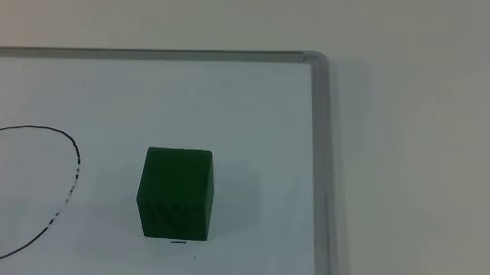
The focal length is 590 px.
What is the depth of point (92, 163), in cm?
50.3
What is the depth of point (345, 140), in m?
0.509
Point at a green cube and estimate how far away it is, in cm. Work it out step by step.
Location: (176, 192)
Opposite edges: (172, 239), (177, 148)
Apparent size = √((177 - 172)² + (239 - 148)²) = 91 px
True size ≈ 6.8 cm
Depth = focal length · true size / apparent size = 590 · 6.8 / 91 = 44.1 cm
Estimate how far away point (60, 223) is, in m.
0.464
